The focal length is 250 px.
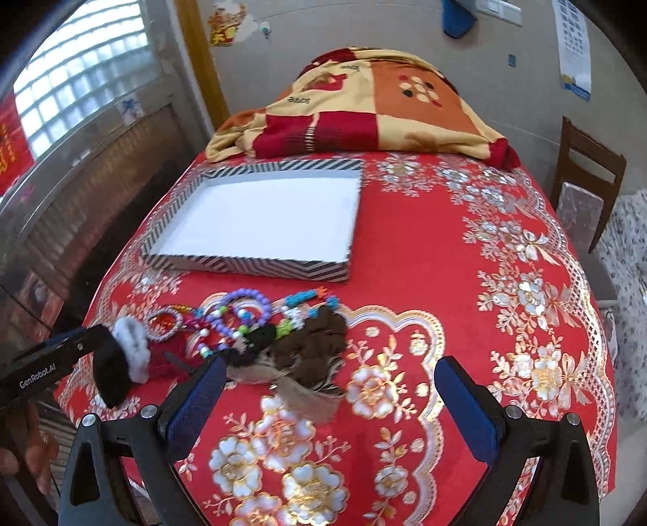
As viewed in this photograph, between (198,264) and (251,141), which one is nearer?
(198,264)

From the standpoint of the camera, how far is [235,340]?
0.225 m

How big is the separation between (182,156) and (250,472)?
0.854m

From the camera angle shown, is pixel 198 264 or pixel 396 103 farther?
pixel 396 103

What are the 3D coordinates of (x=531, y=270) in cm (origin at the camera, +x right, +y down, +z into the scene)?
(28.0, -2.3, 25.4)

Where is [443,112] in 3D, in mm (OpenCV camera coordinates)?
(277, -413, 434)

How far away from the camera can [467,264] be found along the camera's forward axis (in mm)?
272

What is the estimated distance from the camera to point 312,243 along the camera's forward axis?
31.7 centimetres

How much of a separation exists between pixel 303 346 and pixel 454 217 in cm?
27.9

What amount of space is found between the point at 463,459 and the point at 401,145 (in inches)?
20.17

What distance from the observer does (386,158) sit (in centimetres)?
43.4

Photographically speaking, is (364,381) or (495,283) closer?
(364,381)

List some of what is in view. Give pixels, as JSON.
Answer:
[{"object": "chair", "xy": [586, 173]}]

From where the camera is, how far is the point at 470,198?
345mm

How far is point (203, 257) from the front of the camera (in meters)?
0.280

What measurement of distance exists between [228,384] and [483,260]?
331mm

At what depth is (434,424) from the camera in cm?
18.1

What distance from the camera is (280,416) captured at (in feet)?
0.664
